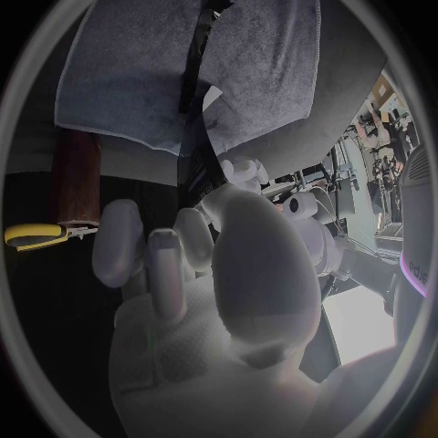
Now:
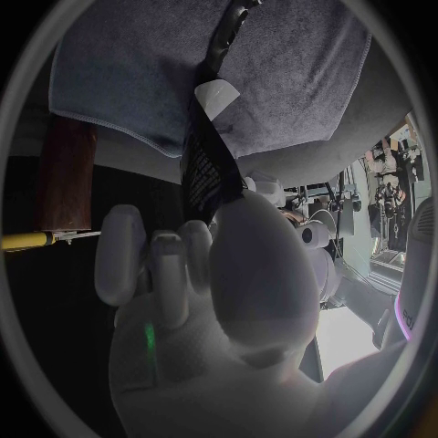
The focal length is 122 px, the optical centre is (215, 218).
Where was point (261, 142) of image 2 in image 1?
[245, 132]
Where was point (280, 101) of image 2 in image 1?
[253, 91]
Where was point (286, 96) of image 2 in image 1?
[257, 85]
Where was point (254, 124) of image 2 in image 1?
[235, 116]
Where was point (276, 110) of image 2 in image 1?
[252, 99]
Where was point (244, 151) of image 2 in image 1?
[231, 143]
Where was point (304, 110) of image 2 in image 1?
[277, 94]
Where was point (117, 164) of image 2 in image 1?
[119, 173]
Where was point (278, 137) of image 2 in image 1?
[260, 123]
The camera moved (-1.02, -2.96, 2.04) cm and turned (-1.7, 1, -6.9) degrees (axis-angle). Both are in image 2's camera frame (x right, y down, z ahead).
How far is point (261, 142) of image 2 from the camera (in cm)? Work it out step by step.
Same point in image 1: (245, 132)
Lens distortion: too large to triangulate
Depth: about 20.2 cm
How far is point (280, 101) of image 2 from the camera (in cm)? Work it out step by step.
Same point in image 1: (253, 91)
Lens distortion: too large to triangulate
Depth: about 11.6 cm
